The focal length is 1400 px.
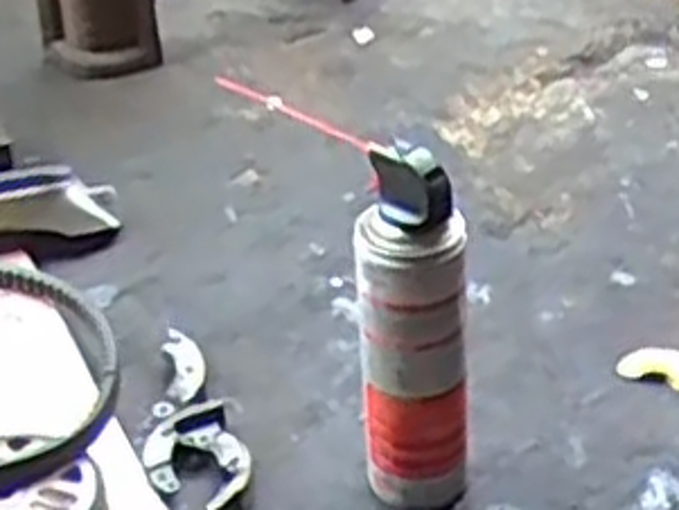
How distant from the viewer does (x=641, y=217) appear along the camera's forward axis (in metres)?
1.138

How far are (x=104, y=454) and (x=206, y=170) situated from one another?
0.357 meters

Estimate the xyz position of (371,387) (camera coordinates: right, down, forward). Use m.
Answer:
(0.019, 0.079, 0.831)

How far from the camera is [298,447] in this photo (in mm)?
939

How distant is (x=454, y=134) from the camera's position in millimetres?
1227

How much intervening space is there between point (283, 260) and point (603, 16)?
18.41 inches

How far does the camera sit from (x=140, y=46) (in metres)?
1.317

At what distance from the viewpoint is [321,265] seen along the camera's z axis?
1087 millimetres

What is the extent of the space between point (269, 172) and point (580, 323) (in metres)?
0.307

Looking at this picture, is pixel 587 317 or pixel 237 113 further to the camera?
pixel 237 113

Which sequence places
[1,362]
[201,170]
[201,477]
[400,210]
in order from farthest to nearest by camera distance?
[201,170], [1,362], [201,477], [400,210]

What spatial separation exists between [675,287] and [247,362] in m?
0.333

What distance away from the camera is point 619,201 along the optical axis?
45.31 inches

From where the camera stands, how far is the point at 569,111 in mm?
1252

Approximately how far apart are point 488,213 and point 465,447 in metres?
0.287

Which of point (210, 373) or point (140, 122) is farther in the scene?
point (140, 122)

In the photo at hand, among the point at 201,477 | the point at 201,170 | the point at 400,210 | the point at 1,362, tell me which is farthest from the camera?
the point at 201,170

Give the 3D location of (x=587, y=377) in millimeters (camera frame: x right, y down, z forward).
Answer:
(177, 87, 984)

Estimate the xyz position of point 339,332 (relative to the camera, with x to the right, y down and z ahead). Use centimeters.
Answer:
(0.0, 5.8, 104.0)

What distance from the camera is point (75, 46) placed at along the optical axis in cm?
132.1

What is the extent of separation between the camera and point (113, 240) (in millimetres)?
1115

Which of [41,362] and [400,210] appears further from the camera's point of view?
[41,362]

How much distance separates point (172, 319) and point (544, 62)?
0.475 m
